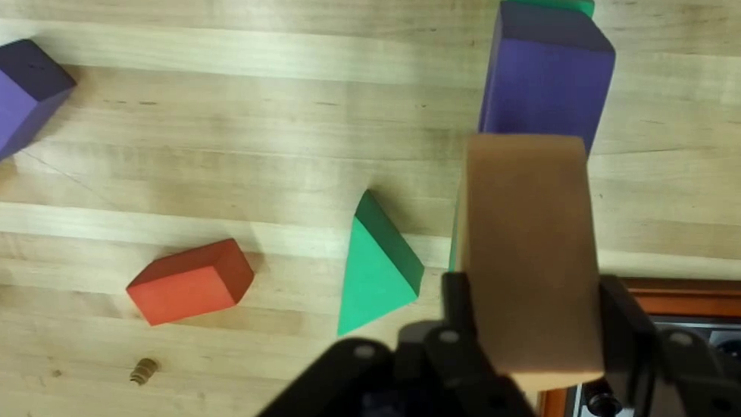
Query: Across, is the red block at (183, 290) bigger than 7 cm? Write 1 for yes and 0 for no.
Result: 0
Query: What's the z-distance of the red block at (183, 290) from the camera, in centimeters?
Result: 38.9 cm
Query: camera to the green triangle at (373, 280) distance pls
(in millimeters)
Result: 367 mm
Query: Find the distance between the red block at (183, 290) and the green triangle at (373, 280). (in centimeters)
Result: 13.7 cm
